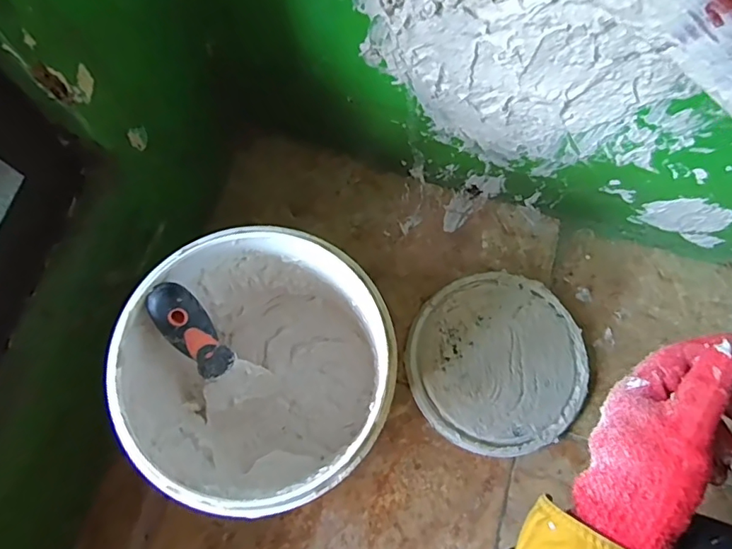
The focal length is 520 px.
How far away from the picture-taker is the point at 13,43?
26.3 cm

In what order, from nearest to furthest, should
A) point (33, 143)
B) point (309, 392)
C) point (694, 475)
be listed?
point (694, 475), point (33, 143), point (309, 392)

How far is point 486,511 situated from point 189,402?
295mm

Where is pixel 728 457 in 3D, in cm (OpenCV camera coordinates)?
(21.0, 10.6, 30.1)

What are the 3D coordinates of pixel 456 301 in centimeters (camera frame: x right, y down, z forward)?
(9.3, 2.7, 53.3)

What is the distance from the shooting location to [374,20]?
1.311 feet

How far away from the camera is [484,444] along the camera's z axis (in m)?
0.499

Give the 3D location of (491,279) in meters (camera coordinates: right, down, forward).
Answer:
(0.130, 0.005, 0.540)

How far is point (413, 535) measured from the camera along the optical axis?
48.4 cm

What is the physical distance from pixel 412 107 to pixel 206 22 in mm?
198

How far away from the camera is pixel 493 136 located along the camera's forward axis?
49.0 centimetres

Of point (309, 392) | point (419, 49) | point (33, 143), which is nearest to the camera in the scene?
point (33, 143)

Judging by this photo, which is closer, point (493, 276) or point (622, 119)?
point (622, 119)

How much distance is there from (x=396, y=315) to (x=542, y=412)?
17.0 cm

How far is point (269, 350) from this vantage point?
1.712 ft

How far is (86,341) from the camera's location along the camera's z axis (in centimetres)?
40.8

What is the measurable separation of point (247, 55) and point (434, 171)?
225mm

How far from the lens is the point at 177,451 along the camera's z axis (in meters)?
0.376

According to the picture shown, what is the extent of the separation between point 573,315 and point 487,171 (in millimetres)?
175

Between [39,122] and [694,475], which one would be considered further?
[39,122]

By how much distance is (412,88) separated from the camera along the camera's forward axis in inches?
18.03

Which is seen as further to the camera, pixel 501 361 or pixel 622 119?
pixel 501 361

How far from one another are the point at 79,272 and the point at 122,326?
0.252ft
